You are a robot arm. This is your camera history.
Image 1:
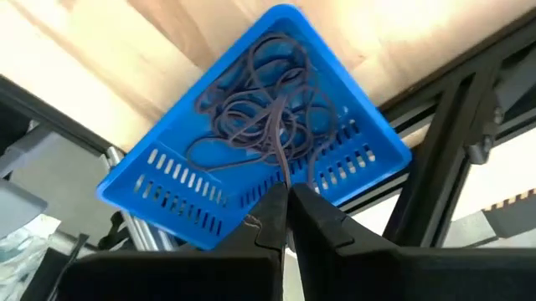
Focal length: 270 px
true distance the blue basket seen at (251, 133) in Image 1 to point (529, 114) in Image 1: 18.2 cm.
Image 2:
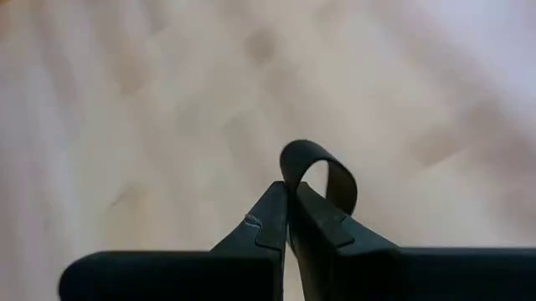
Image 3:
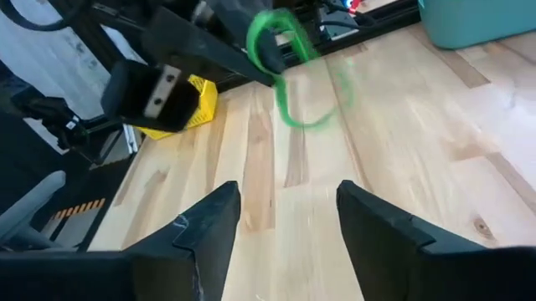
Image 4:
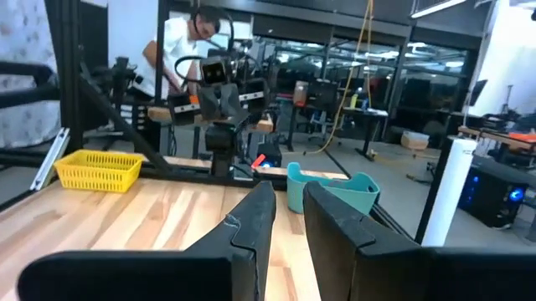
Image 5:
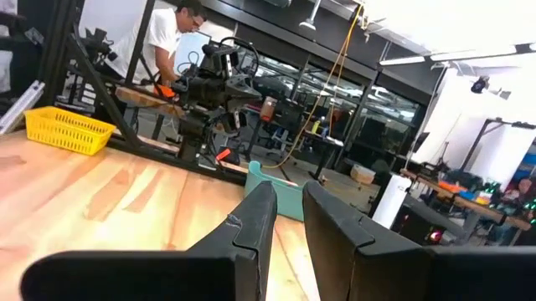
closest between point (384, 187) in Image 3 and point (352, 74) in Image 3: Point (384, 187) in Image 3.
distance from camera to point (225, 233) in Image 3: 8.4 cm.
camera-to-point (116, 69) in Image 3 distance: 17.4 cm.
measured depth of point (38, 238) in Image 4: 41.5 cm.
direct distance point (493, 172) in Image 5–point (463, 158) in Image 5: 52.5 cm.
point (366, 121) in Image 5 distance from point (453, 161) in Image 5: 149.8 cm.
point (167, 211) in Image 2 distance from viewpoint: 22.6 cm.
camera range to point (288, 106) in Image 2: 22.0 cm.
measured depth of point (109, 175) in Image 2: 25.0 cm.
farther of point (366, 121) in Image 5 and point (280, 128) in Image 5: Point (366, 121) in Image 5.
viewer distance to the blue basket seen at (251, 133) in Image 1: 19.9 cm.
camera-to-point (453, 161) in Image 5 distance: 438.4 cm.
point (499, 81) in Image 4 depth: 388.4 cm.
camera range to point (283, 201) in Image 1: 8.6 cm.
